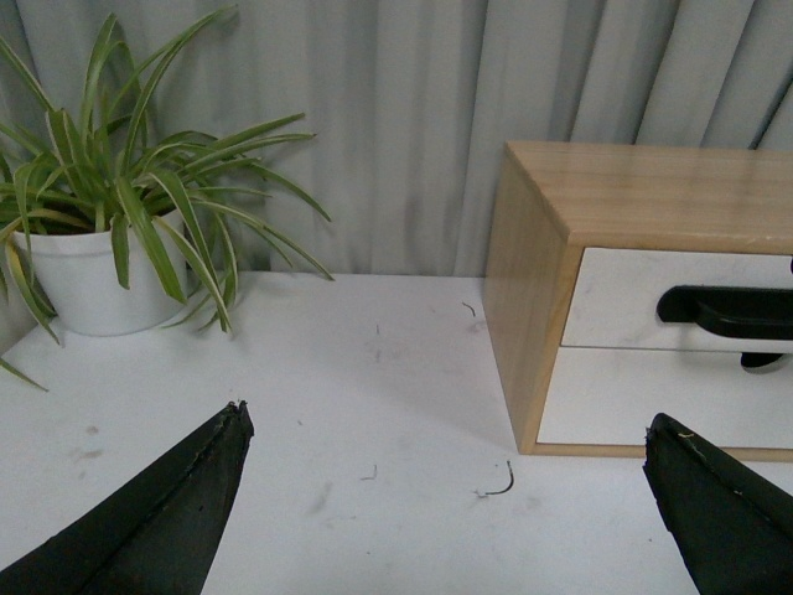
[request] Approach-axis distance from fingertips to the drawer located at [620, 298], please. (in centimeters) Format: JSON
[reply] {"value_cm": 22}
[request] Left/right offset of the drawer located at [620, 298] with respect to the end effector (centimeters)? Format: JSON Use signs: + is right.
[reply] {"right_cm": 15}
